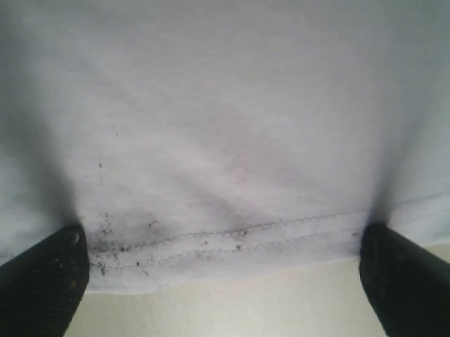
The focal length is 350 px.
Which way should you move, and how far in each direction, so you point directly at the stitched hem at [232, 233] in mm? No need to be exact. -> 1mm to the right, 6mm up
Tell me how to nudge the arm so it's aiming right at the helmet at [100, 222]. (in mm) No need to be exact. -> This photo doesn't show any helmet.
